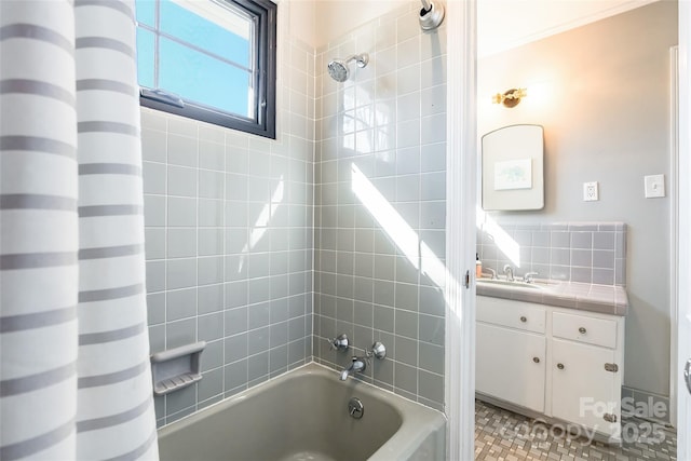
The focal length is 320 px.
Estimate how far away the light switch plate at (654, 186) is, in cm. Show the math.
Endpoints: (654, 174), (654, 198)
Physical span ~ 14.1 cm
Span in the image = 198 - 174 = 24 px
Depth = focal length * physical span / span in the image = 320 * 14.1 / 24 = 188.0 cm
